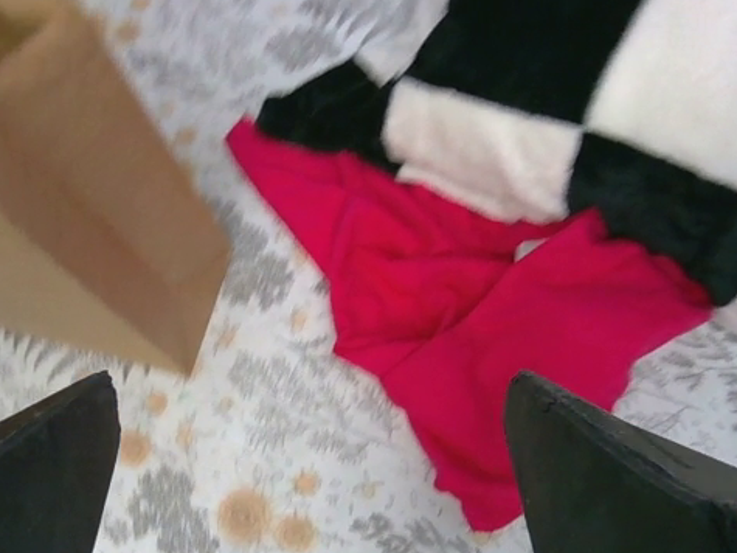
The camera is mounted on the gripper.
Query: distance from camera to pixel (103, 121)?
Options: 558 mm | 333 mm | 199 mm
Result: 333 mm
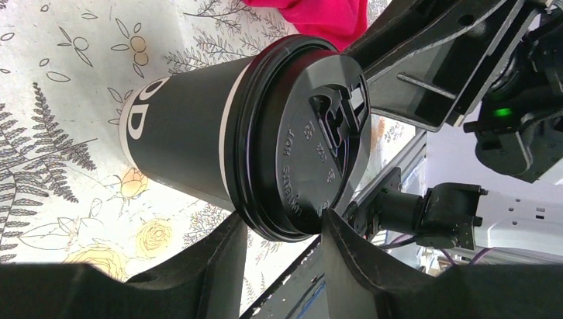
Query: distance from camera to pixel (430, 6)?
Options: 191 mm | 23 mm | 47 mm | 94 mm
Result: 191 mm
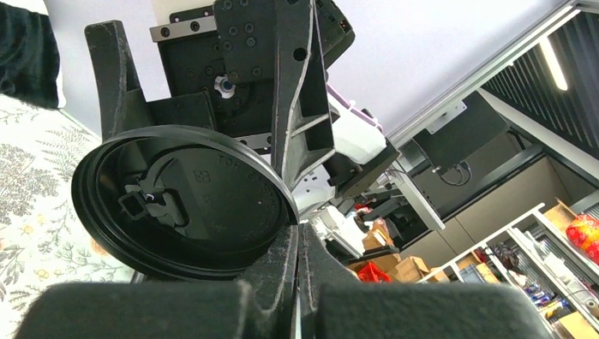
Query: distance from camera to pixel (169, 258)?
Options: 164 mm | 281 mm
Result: 164 mm
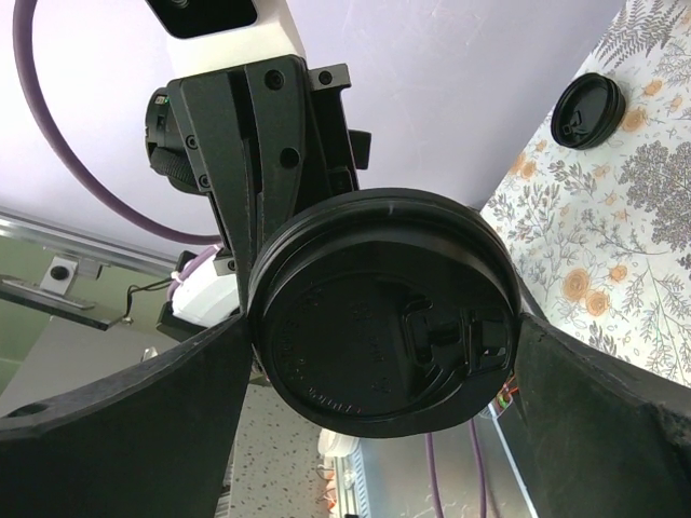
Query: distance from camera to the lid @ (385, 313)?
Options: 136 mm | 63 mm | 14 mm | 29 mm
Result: 136 mm
